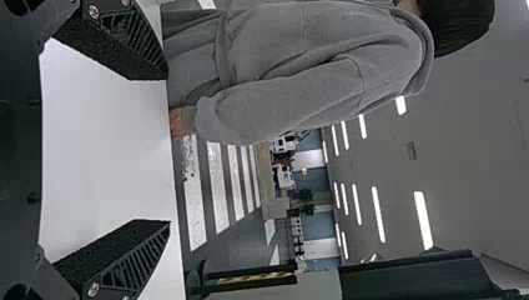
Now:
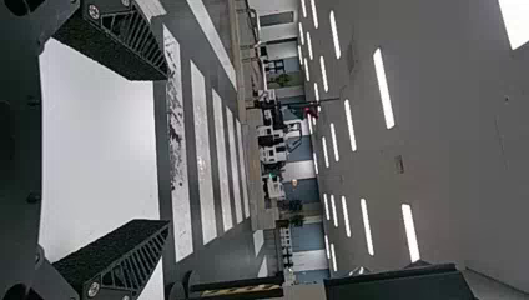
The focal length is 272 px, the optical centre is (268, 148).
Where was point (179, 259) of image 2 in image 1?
[193, 248]
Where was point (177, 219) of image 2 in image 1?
[191, 209]
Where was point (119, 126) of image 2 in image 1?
[134, 116]
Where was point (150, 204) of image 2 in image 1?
[166, 193]
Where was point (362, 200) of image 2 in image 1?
[373, 188]
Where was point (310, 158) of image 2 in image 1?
[319, 147]
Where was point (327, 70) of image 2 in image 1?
hidden
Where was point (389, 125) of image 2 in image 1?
[401, 112]
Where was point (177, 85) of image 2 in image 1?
hidden
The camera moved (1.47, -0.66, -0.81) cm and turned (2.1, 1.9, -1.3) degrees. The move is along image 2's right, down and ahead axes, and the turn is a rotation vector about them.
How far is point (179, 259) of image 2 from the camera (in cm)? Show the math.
Match in image 1: (193, 248)
Lens distortion: small
With the camera's turn undone = (193, 248) rotated by (-2.1, -1.9, 1.3) degrees = (180, 259)
Disparity in x = 180 - 179 = 1 px, too small to triangulate
Depth by eye ≈ 238.0 cm
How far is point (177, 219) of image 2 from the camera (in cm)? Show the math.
Match in image 1: (191, 209)
Lens distortion: small
With the camera's turn undone = (191, 209) rotated by (-2.1, -1.9, 1.3) degrees = (179, 218)
Disparity in x = 179 - 177 = 2 px, too small to triangulate
Depth by eye ≈ 246.3 cm
